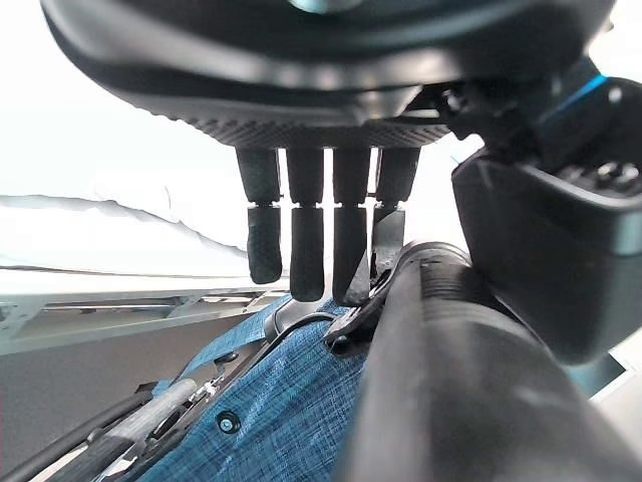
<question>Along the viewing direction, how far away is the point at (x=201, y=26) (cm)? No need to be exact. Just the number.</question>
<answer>5</answer>
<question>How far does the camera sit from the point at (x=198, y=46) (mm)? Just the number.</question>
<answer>48</answer>
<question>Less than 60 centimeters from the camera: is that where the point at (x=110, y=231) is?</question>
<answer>Yes</answer>
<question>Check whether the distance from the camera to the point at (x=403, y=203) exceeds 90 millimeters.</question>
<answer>Yes</answer>
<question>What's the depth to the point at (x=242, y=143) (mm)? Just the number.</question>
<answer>81</answer>
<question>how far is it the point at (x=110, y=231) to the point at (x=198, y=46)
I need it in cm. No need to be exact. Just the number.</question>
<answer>29</answer>
